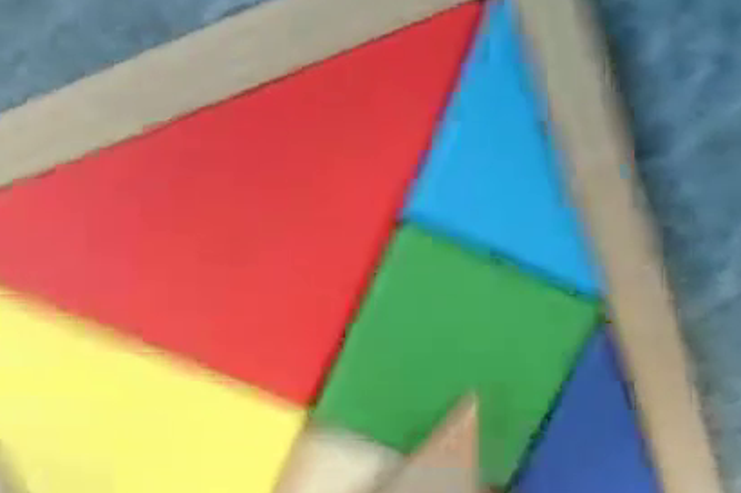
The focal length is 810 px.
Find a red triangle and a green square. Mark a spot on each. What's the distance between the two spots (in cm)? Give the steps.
Red triangle: at (219, 235), depth ≈ 12.0 cm
Green square: at (450, 324), depth ≈ 12.6 cm
Gap in the image plane ≈ 3.7 cm
Depth gap = 12.6 − 12.0 = 0.6 cm
Straight-line distance = √(gap in the image plane² + depth gap²) = √(3.7² + 0.6²) = 3.7 cm
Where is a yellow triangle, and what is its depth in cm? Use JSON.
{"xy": [141, 455], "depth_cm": 13.7}
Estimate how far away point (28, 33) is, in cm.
11.7
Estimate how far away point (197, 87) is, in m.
0.112
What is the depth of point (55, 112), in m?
0.114
